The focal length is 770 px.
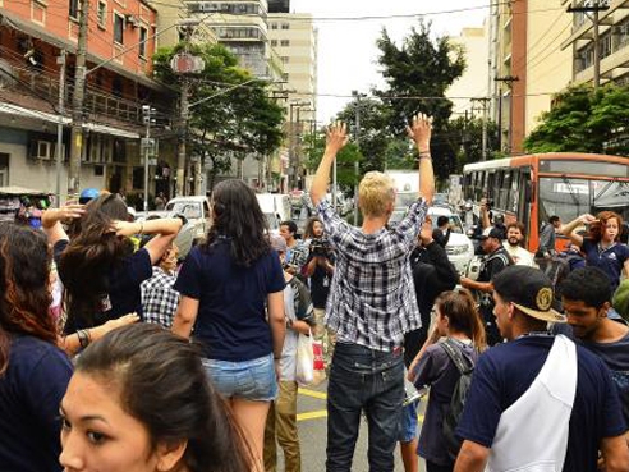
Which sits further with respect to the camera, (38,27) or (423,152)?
(38,27)

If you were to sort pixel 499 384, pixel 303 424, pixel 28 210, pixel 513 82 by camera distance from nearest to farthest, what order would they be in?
pixel 499 384
pixel 303 424
pixel 28 210
pixel 513 82

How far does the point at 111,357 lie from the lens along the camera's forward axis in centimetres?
173

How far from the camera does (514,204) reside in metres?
21.9

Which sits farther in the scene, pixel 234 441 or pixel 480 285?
pixel 480 285

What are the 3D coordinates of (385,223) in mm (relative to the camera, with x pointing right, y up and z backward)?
(413, 74, -4490)

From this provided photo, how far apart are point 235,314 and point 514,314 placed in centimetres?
182

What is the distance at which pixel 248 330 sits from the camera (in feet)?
14.7

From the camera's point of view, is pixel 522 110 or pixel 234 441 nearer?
pixel 234 441

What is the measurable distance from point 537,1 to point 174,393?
207 ft

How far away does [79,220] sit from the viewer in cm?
406

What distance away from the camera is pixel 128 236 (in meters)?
3.99

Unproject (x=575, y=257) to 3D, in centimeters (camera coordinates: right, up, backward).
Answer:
(284, -24, -832)

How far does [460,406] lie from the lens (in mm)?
3743

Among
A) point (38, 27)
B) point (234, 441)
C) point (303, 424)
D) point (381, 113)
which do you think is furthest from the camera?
point (381, 113)

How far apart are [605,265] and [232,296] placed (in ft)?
15.7

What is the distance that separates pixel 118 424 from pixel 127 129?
3765 cm

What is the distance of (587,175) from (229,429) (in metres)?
19.1

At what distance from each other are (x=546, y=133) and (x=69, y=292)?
31.6 m

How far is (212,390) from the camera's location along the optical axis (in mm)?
1787

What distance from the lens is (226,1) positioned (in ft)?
243

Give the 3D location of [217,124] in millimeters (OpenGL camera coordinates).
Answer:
(-5631, 6497, -45437)

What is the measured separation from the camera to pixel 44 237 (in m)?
2.79
